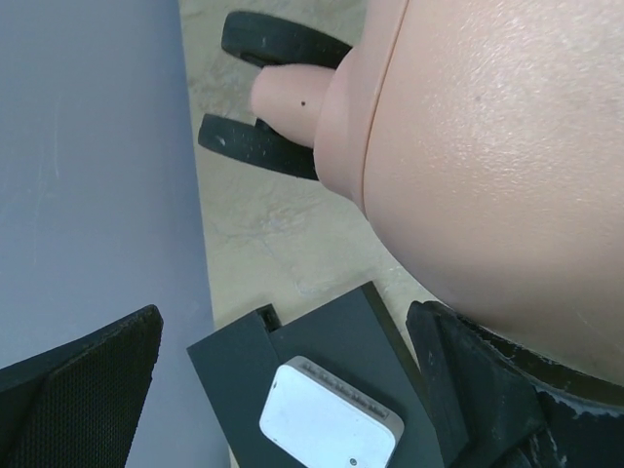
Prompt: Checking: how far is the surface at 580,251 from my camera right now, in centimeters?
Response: Depth: 8.1 centimeters.

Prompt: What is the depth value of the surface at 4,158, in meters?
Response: The surface at 4,158 sits about 0.291 meters away.

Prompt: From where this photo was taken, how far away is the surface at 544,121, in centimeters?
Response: 8.0 centimeters or so.

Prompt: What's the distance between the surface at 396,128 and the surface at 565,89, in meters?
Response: Around 0.035 meters.

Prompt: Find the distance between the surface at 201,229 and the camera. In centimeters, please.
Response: Approximately 43.0 centimeters.

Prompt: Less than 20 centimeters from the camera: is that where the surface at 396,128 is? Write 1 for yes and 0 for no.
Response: 1

